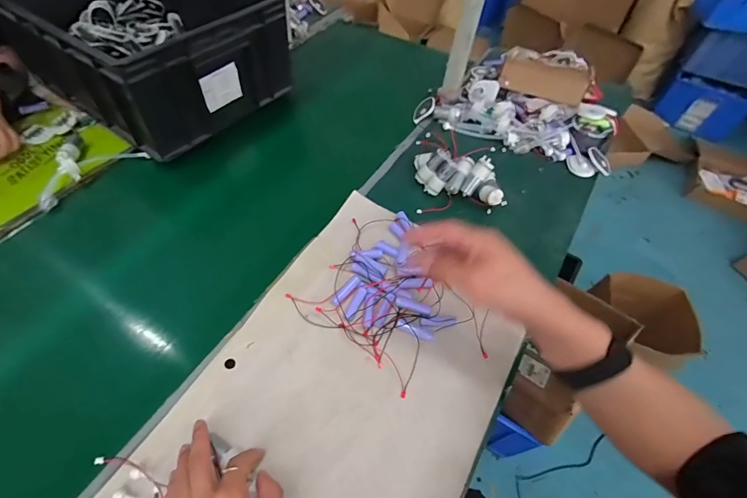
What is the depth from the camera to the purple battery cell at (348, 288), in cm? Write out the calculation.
Edges: (333, 303), (359, 277)
Real span across the view ≈ 5.2 cm
Apparent span = √((359 - 333)² + (303 - 277)²) = 37 px
Focal length ≈ 370 px
Distance = focal length · real span / apparent span = 370 · 5.2 / 37 = 52.0 cm
